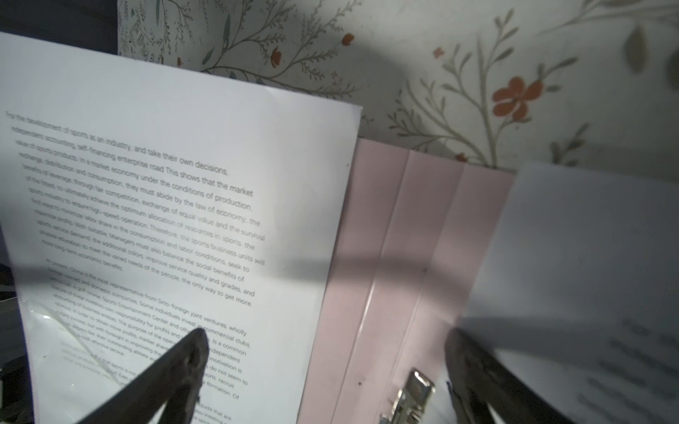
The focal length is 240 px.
the metal clip at <413, 392> distance from viewpoint: 4.1 in.
closer to viewer the spot at <116, 252> vs the folder at <400, 239>: The folder at <400, 239>.
foreground pick, the spot at <237, 44> vs the spot at <255, 402>: The spot at <255, 402>.
the spot at <533, 336> depth estimate: 3.1 in.
measured distance the folder at <400, 239> to the metal clip at <413, 392>: 2.6 in.
distance from camera to the spot at <323, 380>: 4.9 in.
viewer distance to the spot at <237, 310>: 5.1 in.
the spot at <315, 396> camera depth: 5.1 in.
